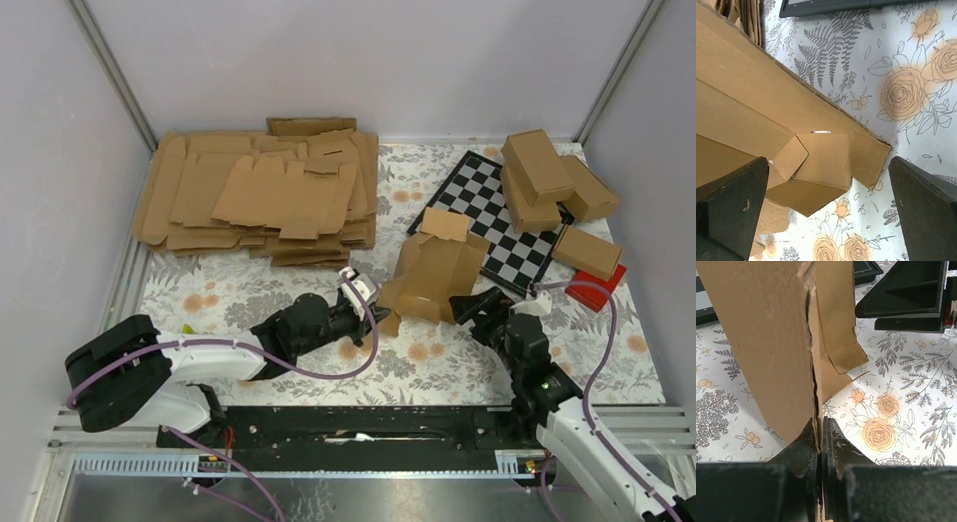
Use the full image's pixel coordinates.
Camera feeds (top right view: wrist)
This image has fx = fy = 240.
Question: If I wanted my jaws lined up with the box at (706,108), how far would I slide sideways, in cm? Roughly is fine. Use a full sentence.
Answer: To be in line with the box at (706,108), the fingertips should slide 11 centimetres left.

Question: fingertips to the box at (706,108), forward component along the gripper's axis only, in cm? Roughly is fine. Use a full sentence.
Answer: Along the tool axis, the box at (706,108) sits beyond the tool tip by 7 centimetres.

